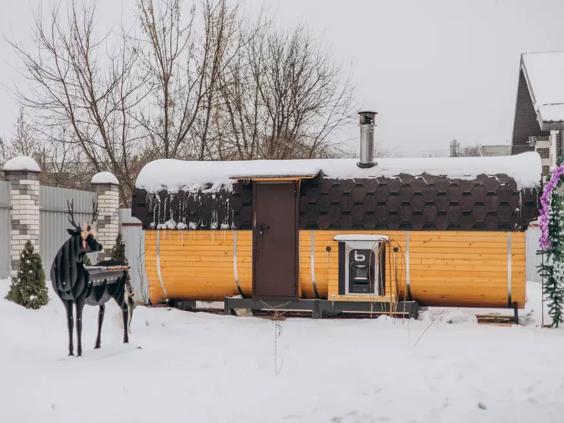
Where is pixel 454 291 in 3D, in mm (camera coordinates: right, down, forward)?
(2594, 1204, 9976)

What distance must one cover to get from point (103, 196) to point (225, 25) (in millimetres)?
5670

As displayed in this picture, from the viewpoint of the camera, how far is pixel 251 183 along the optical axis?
10.5 metres

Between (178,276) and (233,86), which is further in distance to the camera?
(233,86)

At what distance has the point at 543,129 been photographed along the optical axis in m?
13.5

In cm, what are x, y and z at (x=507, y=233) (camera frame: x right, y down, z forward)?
(333, 33, 976)

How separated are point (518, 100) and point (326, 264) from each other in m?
12.7

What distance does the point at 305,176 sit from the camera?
9.90m

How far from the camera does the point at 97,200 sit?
13923 millimetres

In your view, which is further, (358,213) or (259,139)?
(259,139)

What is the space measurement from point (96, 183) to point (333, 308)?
6.40 metres

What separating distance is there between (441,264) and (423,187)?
1194 mm

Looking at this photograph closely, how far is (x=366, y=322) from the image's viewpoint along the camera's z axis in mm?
9715

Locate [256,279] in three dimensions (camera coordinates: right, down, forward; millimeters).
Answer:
(-404, 1082, 10455)

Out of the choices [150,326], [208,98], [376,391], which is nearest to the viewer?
[376,391]

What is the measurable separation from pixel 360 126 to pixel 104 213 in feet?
20.1

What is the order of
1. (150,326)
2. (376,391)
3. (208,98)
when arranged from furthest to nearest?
(208,98)
(150,326)
(376,391)

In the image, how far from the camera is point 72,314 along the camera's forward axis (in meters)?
7.12

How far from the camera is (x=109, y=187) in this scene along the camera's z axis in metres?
13.9

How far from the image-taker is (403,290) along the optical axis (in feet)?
33.0

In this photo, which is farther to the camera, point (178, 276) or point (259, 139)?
point (259, 139)

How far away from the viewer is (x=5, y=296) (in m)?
9.89

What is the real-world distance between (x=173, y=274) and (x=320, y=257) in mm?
2437
